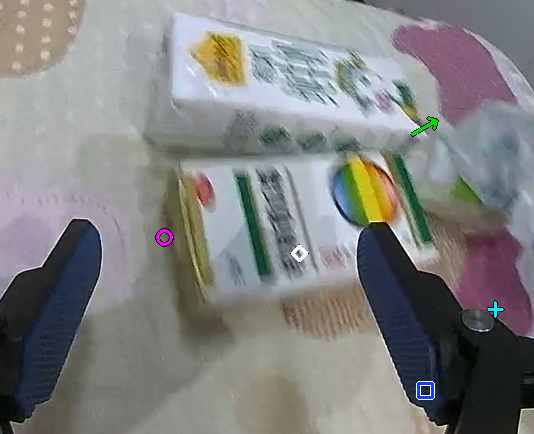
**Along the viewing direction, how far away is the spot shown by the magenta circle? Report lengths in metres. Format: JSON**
{"answer_m": 0.172}

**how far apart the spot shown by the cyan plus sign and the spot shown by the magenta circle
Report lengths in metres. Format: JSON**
{"answer_m": 0.181}

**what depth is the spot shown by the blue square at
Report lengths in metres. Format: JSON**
{"answer_m": 0.078}

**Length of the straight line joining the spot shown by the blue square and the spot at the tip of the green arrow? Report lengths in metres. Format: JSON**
{"answer_m": 0.230}

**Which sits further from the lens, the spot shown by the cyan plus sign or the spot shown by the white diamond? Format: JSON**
{"answer": "spot shown by the cyan plus sign"}

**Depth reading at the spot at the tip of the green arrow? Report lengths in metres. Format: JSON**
{"answer_m": 0.273}

